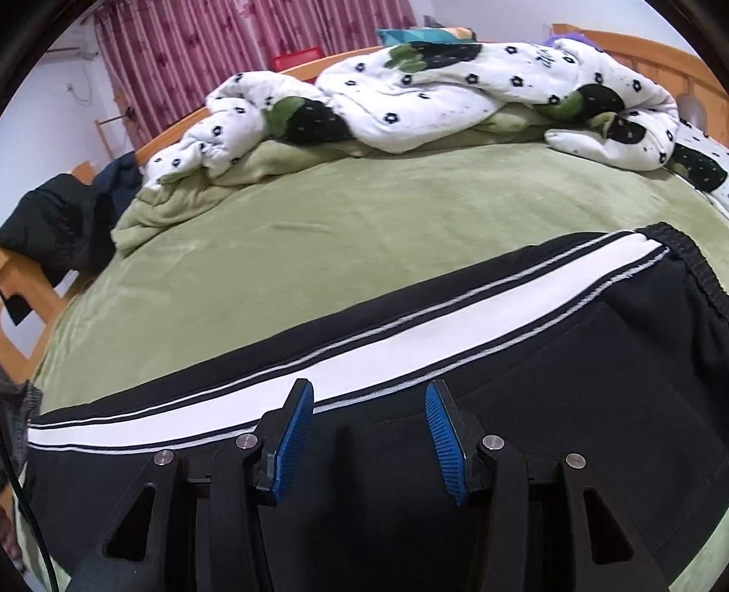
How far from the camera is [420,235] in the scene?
11.66 inches

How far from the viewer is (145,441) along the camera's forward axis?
17.5 cm

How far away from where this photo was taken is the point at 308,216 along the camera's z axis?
386 millimetres

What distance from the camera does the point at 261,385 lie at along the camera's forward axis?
0.188 m

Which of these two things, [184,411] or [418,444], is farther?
[184,411]

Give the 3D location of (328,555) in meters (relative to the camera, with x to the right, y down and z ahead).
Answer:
(-0.019, 0.127, 0.099)

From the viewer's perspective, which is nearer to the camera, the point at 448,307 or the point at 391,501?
the point at 391,501

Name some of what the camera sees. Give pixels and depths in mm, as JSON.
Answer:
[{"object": "black pants", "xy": [575, 369], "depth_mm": 129}]

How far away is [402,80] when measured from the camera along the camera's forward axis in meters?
0.458

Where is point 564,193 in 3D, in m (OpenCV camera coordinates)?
(0.260, -0.139, 0.297)

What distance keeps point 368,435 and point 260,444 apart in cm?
8.4

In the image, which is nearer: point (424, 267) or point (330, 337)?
point (330, 337)

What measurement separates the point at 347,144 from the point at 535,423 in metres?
0.567

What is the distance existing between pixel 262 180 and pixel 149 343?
43.1cm

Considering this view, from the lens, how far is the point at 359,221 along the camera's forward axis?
342 mm

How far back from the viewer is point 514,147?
1.459 feet

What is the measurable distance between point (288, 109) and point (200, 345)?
493 millimetres

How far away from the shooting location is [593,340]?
0.434ft
